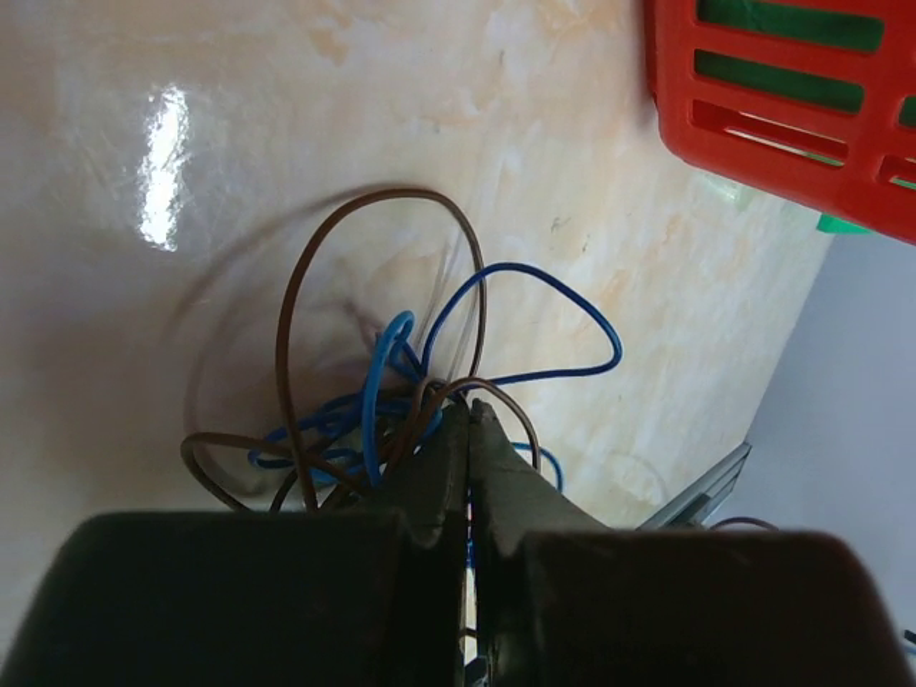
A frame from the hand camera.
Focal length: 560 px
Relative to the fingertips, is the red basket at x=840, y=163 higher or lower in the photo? The red basket at x=840, y=163 is higher in the photo.
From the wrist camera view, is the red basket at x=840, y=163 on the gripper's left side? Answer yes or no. No
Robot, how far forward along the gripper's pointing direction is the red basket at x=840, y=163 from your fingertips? That'd be 42 millimeters.
